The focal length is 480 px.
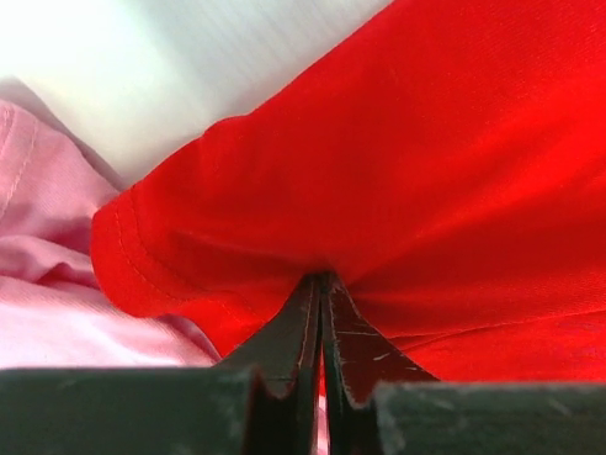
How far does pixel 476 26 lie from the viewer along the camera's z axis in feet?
0.294

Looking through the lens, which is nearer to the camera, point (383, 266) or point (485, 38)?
point (485, 38)

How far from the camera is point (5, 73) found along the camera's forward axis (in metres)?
0.135

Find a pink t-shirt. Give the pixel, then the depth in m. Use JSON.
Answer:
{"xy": [5, 263], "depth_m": 0.135}

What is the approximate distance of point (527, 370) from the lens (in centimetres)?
14.2

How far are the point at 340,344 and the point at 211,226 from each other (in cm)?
5.8

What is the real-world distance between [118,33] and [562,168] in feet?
0.351

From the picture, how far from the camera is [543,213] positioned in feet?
0.364

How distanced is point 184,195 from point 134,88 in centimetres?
3.0

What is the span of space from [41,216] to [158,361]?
61 millimetres

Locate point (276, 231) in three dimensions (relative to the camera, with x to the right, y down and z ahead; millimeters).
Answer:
(-7, 1, 130)

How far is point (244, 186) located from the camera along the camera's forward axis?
0.412ft

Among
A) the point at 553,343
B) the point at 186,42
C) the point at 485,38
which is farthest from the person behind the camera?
the point at 553,343

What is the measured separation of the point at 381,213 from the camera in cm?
12.0

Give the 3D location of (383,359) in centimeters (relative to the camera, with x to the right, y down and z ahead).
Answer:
(1.4, 2.3, 8.2)

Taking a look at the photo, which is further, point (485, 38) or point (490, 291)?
point (490, 291)

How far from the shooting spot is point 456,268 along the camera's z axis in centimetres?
12.5

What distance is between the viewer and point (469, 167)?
107mm
